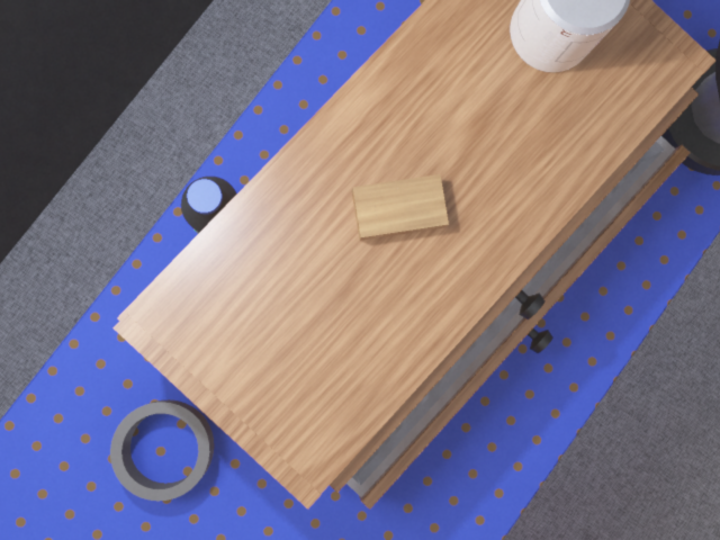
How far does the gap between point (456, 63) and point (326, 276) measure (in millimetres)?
218

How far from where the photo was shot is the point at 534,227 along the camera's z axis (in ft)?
2.717

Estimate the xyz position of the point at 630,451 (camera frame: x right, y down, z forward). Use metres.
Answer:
(0.534, 0.359, 1.876)

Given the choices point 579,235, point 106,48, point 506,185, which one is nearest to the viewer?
point 506,185

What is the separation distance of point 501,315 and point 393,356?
0.252 m

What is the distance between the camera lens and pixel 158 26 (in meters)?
1.735

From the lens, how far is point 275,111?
105.6cm

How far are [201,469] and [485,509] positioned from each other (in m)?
0.306

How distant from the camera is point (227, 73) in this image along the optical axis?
189.5 cm

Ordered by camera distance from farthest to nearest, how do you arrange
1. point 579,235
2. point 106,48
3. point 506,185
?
1. point 106,48
2. point 579,235
3. point 506,185

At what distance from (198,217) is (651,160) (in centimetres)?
47.3

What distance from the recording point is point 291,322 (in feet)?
2.659

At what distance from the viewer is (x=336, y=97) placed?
82.8 centimetres

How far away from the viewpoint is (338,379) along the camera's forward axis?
2.653ft

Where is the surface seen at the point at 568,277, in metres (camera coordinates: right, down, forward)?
(0.209, 0.007, 0.952)

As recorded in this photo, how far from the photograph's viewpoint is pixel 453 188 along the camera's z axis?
0.827 meters

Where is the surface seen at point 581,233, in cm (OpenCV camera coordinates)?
(23.6, -3.9, 101.9)

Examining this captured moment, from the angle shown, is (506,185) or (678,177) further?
(678,177)

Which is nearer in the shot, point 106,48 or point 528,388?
point 528,388

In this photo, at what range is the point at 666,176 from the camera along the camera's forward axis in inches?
38.05

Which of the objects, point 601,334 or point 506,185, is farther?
point 601,334

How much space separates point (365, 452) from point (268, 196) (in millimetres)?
234

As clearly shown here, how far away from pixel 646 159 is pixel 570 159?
24.1 centimetres
